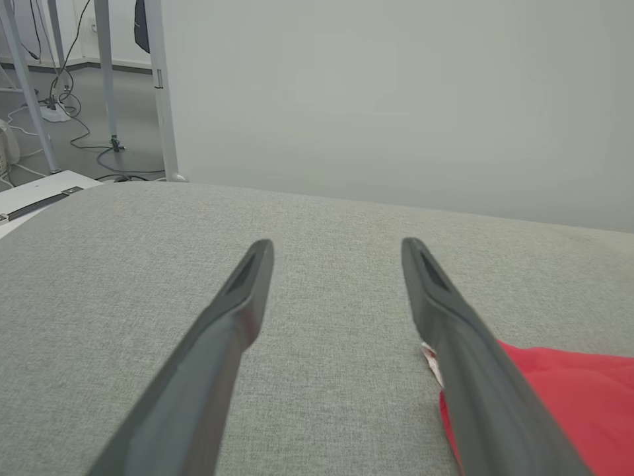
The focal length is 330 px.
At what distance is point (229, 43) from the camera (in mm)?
462

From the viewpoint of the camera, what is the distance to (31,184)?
0.702 metres

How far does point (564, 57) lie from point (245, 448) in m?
0.665

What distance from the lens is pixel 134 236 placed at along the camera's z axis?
312 mm

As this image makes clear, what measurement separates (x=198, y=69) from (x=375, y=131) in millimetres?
297

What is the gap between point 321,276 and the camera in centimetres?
28.6

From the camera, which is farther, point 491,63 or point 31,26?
point 31,26

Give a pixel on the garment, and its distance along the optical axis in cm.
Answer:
[596, 404], 19.7 cm

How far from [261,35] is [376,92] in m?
0.194

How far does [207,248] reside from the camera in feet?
1.001

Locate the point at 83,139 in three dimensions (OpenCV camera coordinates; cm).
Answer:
(-99.0, -41.7, 134.9)

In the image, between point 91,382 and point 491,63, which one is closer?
point 91,382

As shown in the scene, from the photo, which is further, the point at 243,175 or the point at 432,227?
the point at 243,175

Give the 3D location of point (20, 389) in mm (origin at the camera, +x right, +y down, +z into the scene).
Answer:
(-174, 89, 186)

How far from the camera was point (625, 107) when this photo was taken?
524mm

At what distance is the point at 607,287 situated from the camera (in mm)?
327

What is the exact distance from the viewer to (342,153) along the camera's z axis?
0.566 m
